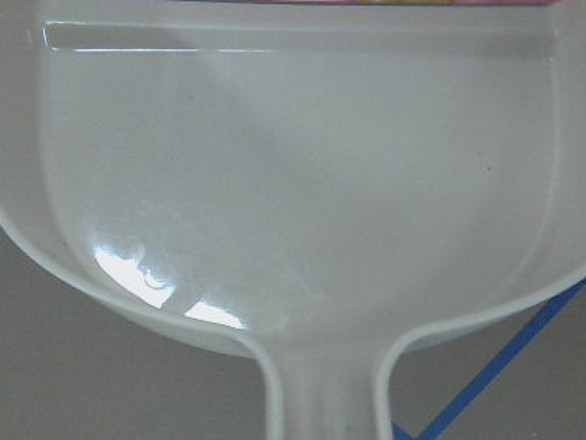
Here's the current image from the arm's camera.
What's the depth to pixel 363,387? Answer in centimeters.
Estimated at 15.9 centimeters.

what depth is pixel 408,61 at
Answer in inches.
That's 10.2 inches.

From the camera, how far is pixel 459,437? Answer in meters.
I'd say 0.444 meters.

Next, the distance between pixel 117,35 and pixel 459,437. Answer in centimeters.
It comes to 33.7 centimeters.

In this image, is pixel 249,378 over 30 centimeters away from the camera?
yes

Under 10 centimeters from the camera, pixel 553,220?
no

